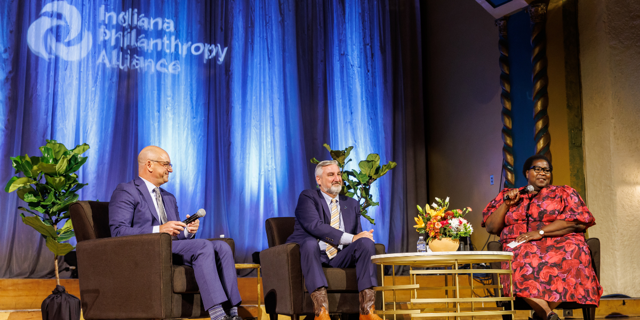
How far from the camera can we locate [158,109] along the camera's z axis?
498cm

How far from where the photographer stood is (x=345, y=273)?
319 cm

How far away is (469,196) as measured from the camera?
5.46 m

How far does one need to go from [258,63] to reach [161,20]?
1.02m

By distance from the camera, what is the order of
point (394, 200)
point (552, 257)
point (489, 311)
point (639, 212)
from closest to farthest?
point (489, 311)
point (552, 257)
point (639, 212)
point (394, 200)

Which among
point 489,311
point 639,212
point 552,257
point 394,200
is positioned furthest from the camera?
point 394,200

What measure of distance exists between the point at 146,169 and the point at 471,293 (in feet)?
6.44

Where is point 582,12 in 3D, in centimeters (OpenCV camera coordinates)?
(220, -124, 446)

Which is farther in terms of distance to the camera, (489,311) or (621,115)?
(621,115)

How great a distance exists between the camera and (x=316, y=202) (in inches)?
139

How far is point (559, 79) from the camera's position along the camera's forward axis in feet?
14.8

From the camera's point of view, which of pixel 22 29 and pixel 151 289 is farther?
pixel 22 29

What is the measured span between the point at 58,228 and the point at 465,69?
4.16 m

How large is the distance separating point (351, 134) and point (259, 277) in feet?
6.65

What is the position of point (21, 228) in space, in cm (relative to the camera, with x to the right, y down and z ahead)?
(-242, 56, 431)

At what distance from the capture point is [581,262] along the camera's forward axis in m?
3.11

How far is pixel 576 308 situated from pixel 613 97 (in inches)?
79.7

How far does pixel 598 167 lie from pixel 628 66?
85 centimetres

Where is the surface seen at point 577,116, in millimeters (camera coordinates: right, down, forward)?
(2139, -366, 4422)

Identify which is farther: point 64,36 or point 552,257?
point 64,36

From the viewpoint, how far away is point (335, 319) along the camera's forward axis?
394 cm

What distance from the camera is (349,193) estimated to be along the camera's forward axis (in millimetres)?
4977

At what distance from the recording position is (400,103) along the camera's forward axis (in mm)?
5941
